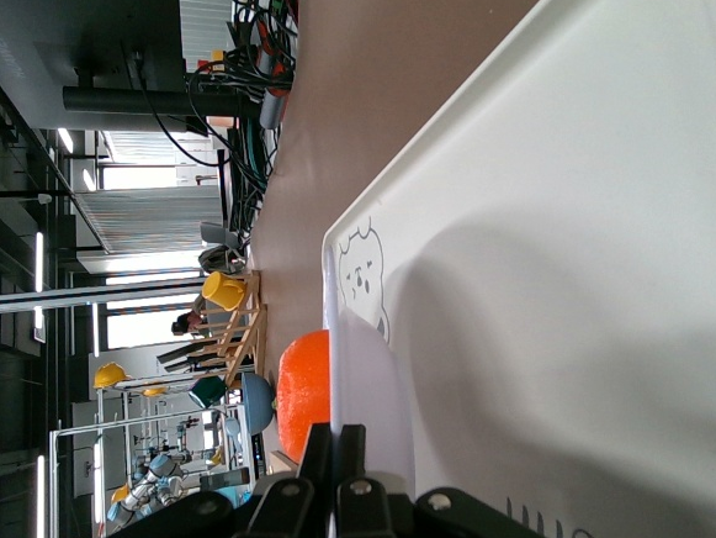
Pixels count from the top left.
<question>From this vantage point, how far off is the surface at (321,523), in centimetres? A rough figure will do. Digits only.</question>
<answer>13</answer>
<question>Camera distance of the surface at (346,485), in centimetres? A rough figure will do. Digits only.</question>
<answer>12</answer>
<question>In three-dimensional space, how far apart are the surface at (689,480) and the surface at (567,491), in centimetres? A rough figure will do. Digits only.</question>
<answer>5</answer>
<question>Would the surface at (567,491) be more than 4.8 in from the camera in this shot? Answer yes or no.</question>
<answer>yes</answer>
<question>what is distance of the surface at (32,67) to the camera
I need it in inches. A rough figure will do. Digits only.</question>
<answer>31</answer>
